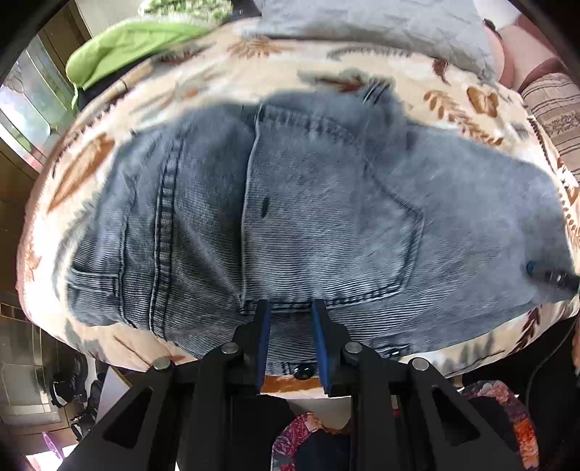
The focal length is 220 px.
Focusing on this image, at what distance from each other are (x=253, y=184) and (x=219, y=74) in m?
0.29

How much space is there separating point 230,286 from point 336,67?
0.35 m

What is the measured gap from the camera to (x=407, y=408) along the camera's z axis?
0.05m

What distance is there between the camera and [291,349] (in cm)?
10.8

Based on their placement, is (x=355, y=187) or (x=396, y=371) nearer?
(x=396, y=371)

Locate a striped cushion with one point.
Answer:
(554, 105)

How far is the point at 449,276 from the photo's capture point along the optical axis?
109 mm

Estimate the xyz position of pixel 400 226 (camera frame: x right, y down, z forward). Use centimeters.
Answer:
(6.5, -1.3, 11.8)

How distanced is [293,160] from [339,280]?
0.240 feet

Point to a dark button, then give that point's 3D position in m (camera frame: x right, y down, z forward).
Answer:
(302, 370), at (0.007, 0.066, 0.108)

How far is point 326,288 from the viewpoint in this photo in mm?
118

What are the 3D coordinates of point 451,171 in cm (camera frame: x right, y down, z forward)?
(11.9, -5.6, 12.4)

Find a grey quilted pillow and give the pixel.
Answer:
(362,21)

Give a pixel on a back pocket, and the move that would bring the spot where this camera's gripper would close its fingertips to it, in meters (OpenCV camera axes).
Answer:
(334, 225), offset (0.025, -0.048, -0.010)

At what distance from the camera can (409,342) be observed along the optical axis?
0.372ft

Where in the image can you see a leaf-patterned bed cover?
(452, 97)

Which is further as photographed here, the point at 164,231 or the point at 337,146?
the point at 337,146

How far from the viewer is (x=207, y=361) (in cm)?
6.7

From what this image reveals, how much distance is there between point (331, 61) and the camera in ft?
0.86

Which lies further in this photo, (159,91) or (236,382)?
(159,91)

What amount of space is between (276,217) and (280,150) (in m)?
0.04

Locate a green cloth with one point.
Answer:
(120, 50)

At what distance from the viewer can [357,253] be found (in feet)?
0.39
